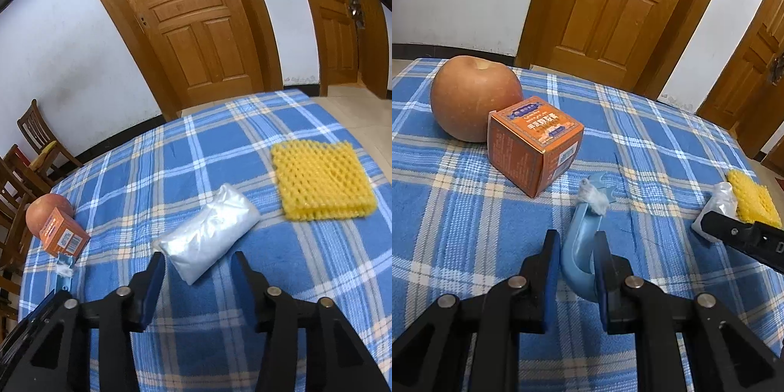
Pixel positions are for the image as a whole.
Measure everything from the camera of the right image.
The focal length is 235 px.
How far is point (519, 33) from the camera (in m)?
1.178
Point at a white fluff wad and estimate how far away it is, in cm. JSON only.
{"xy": [593, 197], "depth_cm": 12.7}
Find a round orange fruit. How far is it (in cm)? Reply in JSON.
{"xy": [474, 101], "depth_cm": 14.0}
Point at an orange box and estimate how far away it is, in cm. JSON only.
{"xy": [536, 144], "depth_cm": 13.2}
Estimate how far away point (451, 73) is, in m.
0.133
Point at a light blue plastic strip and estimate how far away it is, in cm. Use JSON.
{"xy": [577, 249], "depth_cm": 11.8}
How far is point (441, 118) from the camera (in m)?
0.145
